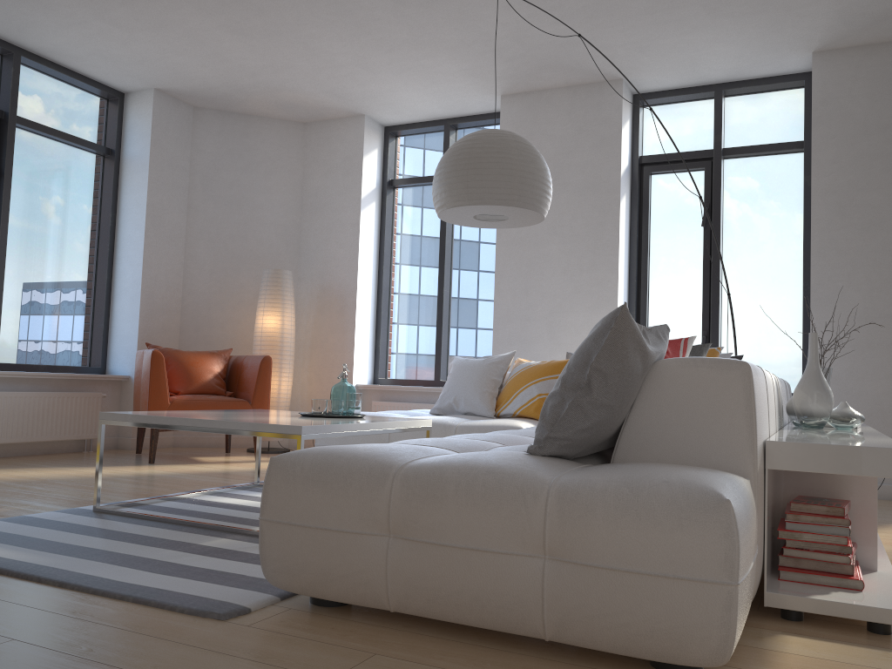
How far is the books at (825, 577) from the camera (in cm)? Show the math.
Opposite edges: (778, 566), (862, 578)
True size ~ 26.3 cm
Apparent size = sqrt((862 - 778)**2 + (578 - 566)**2) = 85 px
Focal length ~ 770 px
Distance = focal length * true size / apparent size = 770 * 26.3 / 85 = 238.2 cm
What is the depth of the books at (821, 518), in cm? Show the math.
Opposite edges: (785, 511), (850, 524)
True size ~ 20.8 cm
Apparent size = sqrt((850 - 785)**2 + (524 - 511)**2) = 66 px
Distance = focal length * true size / apparent size = 770 * 20.8 / 66 = 242.7 cm
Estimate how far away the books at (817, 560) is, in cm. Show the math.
Opposite edges: (778, 557), (854, 564)
True size ~ 23.8 cm
Apparent size = sqrt((854 - 778)**2 + (564 - 557)**2) = 76 px
Distance = focal length * true size / apparent size = 770 * 23.8 / 76 = 241.1 cm
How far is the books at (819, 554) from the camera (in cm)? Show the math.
Opposite edges: (782, 555), (855, 554)
True size ~ 22.7 cm
Apparent size = sqrt((855 - 782)**2 + (555 - 554)**2) = 73 px
Distance = focal length * true size / apparent size = 770 * 22.7 / 73 = 239.4 cm
